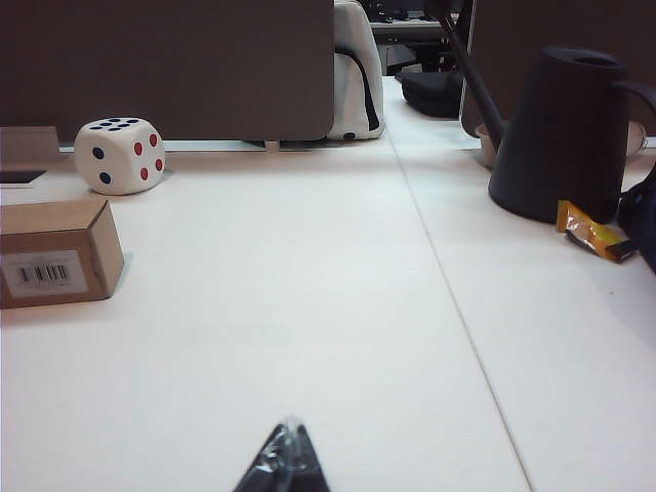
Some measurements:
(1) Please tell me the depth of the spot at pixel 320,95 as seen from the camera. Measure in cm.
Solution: I'd say 72.3cm.
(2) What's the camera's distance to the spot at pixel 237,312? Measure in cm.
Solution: 38.6cm or so.
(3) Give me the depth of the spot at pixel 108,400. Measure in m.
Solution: Roughly 0.303m from the viewpoint.
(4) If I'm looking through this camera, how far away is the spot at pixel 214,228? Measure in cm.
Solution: That's 52.1cm.
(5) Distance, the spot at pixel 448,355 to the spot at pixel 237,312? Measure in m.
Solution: About 0.171m, straight-line.
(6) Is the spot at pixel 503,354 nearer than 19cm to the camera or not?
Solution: No
